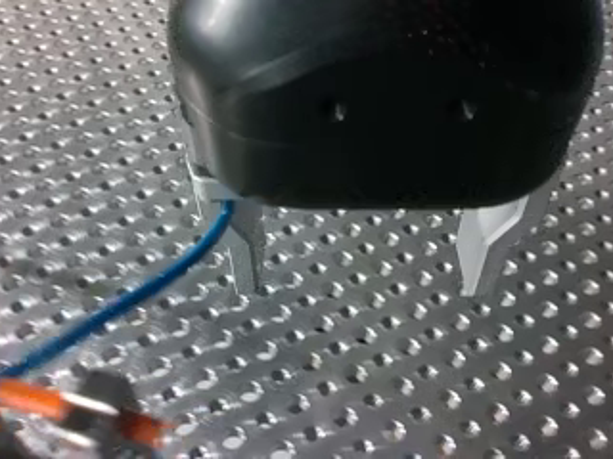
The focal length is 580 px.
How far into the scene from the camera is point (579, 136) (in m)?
0.36

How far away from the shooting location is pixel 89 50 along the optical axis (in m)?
0.39

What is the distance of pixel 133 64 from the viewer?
383 millimetres

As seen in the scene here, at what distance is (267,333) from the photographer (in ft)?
0.85

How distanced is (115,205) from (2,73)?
0.454 ft

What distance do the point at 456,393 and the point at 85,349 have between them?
0.519 feet

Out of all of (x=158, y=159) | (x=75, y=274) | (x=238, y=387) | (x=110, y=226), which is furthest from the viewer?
(x=158, y=159)

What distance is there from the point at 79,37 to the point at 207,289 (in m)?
0.23

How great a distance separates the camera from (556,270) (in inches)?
11.47

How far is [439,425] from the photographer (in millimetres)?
234

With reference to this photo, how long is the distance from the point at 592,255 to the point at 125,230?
0.24 metres

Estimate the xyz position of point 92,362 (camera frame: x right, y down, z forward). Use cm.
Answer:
(-8.9, 5.5, 24.4)

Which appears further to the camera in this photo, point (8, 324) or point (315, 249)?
point (315, 249)

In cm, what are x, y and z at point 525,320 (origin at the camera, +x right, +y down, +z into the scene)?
(10.4, 4.3, 27.3)

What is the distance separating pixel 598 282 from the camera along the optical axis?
28.8 cm

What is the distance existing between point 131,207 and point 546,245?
0.22m

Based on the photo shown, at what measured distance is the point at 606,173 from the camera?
0.34 meters

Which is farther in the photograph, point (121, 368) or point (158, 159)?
point (158, 159)

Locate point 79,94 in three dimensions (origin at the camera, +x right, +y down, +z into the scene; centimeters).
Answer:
(-13.8, -8.2, 36.0)

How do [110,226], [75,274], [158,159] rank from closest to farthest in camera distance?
[75,274] < [110,226] < [158,159]

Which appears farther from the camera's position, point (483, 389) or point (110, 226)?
point (110, 226)

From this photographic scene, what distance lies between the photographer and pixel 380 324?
10.40 inches

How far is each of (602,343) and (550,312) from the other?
0.084ft
